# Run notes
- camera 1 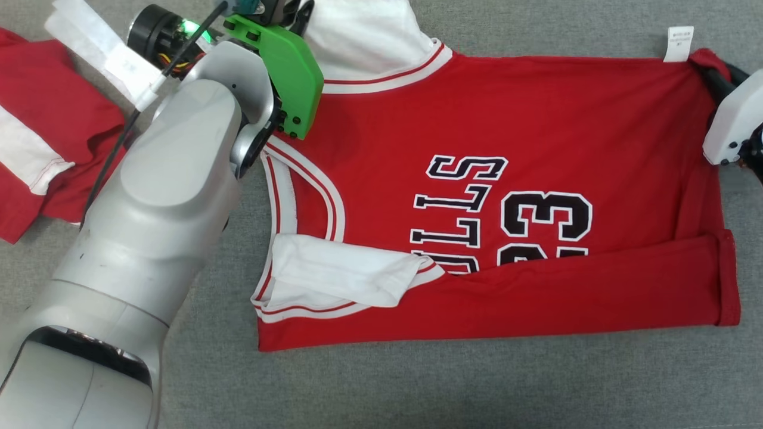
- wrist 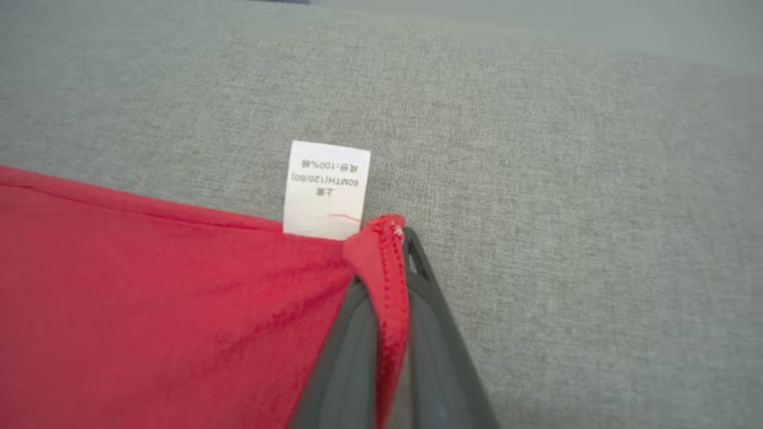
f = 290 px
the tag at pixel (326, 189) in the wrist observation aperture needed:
3 centimetres
